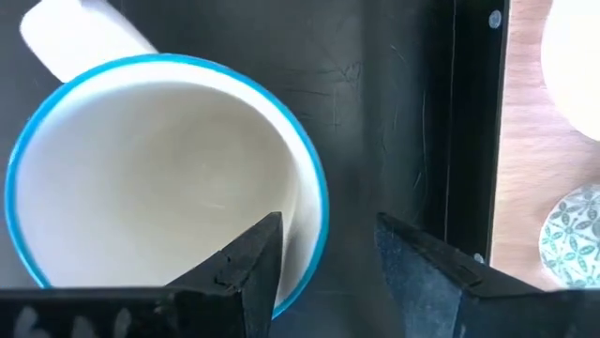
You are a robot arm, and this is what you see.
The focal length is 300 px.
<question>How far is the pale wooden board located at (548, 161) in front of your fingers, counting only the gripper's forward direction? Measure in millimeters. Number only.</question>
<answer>56</answer>
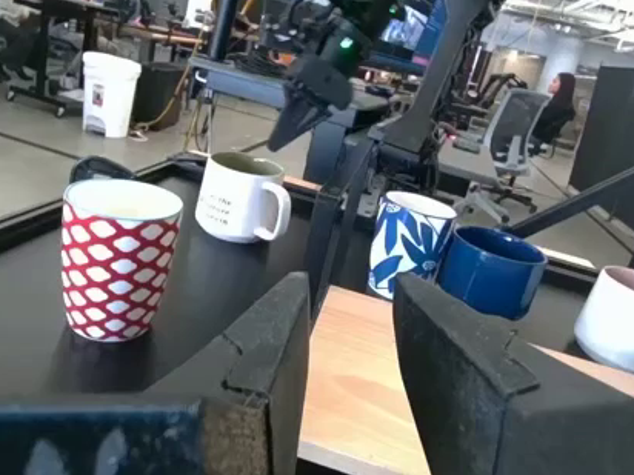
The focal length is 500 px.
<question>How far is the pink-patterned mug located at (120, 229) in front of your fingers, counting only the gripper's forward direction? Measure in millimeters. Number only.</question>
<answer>219</answer>
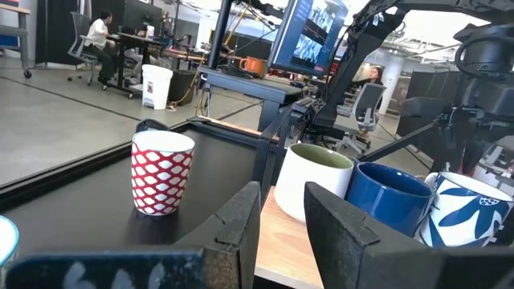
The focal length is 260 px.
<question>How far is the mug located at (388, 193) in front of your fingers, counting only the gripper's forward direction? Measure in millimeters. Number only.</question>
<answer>190</answer>
